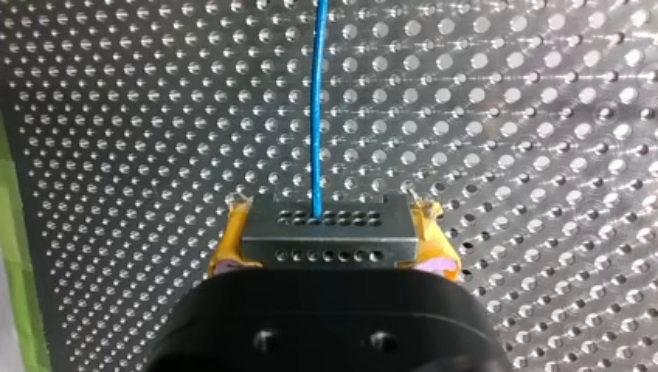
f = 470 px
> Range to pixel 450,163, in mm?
The camera is 300 mm from pixel 450,163.
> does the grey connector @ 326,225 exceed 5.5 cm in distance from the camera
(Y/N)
Y
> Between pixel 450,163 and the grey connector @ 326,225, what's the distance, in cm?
Roughly 20.2 cm in a straight line.
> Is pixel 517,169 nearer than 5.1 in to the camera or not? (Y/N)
N
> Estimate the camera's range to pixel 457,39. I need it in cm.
Depth: 28.0 cm.
